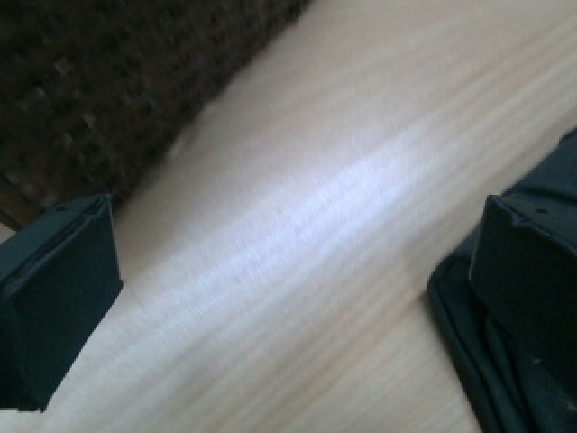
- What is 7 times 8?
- 56
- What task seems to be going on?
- Possibly handling a dark cloth
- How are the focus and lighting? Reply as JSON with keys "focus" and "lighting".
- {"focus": "blurry", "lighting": "bright glare in the middle, dark areas at the sides"}
- Can you estimate how far the basket located at [51, 82] is from the spot at pixel [430, 123]?
- 18.4 cm
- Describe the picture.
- A blurry close view of a pale wood-grain surface between two dark gripper fingers, with a dark brown woven item at the upper left and dark fabric at the right.
